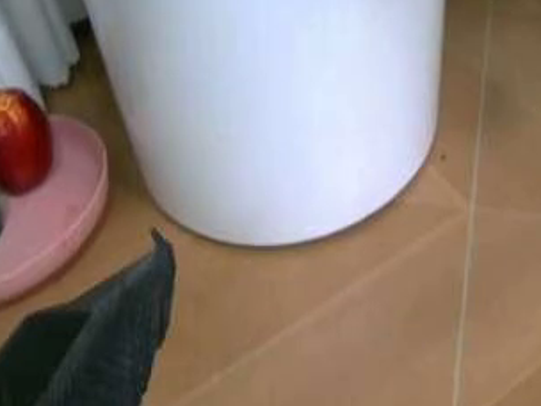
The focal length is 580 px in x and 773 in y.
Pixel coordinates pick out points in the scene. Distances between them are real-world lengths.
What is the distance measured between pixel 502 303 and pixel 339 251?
158mm

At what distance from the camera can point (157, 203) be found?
63.6 centimetres

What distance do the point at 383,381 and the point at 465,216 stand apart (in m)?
0.169

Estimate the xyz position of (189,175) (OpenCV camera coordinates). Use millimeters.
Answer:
(-72, -18, 551)

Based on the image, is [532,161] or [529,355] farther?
[532,161]

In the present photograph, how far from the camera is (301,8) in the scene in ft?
1.444

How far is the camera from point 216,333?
518mm

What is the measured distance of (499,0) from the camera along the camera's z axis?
2.541 feet

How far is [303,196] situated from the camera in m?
0.528

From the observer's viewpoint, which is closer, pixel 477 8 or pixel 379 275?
pixel 379 275

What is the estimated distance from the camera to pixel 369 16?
18.04 inches

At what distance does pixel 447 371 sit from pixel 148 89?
0.314 m

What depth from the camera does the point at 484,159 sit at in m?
0.592

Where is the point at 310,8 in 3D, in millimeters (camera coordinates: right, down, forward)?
(32, -110, 441)

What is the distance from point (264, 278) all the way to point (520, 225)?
0.824 feet

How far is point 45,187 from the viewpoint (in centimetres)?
66.5

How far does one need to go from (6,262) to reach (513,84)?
0.572m

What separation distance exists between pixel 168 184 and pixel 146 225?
0.194ft

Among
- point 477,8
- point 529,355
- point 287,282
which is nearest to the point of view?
point 529,355

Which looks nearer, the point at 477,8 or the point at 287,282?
the point at 287,282

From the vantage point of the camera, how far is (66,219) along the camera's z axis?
0.624 meters

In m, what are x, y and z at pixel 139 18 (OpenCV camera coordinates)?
(-0.101, -0.109, 0.485)

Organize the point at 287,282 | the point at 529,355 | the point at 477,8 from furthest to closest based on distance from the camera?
the point at 477,8, the point at 287,282, the point at 529,355
